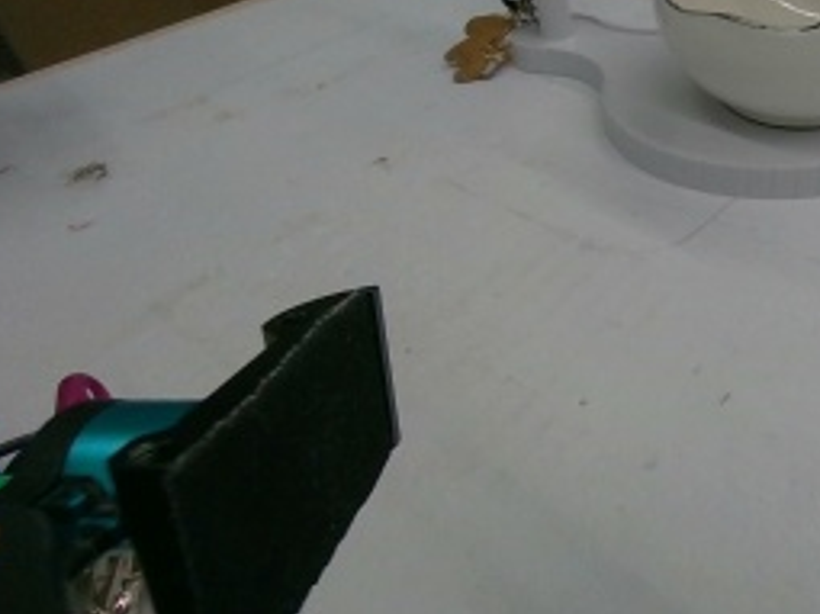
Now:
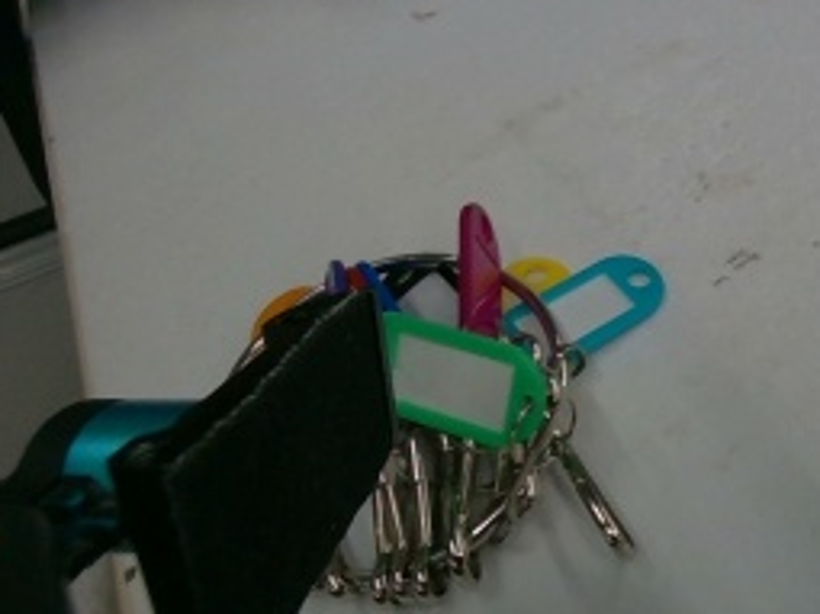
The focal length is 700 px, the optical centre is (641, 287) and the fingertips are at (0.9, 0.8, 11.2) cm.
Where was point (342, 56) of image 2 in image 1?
out of view
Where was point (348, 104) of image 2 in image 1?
out of view
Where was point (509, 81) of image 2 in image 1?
[158, 271]
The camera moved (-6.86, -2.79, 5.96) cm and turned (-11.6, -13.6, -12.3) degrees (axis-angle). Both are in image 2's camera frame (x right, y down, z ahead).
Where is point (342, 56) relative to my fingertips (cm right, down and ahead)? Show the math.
Match in image 1: out of view, so can't triangulate
Estimated depth ~ 28.0 cm
Right of the camera ~ -12.1 cm
Down from the camera ~ -9.3 cm
Offset = (right, down, depth) - fingertips = (-12.1, -9.3, 28.0) - (0.9, 0.8, 11.2) = (-13.0, -10.1, 16.8) cm
Would closing now pinch that exact spot? no
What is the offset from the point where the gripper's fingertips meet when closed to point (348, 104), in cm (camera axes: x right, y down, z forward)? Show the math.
Match in image 1: out of view, so can't triangulate
Estimated depth ~ 25.8 cm
Right of the camera = (x - centre x) * depth / focal length = (348 - 641) * 25.8 / 700 = -10.8 cm
Down from the camera = (y - centre y) * depth / focal length = (104 - 287) * 25.8 / 700 = -6.7 cm
Offset = (right, down, depth) - fingertips = (-10.8, -6.7, 25.8) - (0.9, 0.8, 11.2) = (-11.7, -7.5, 14.6) cm
Would closing now pinch that exact spot? no
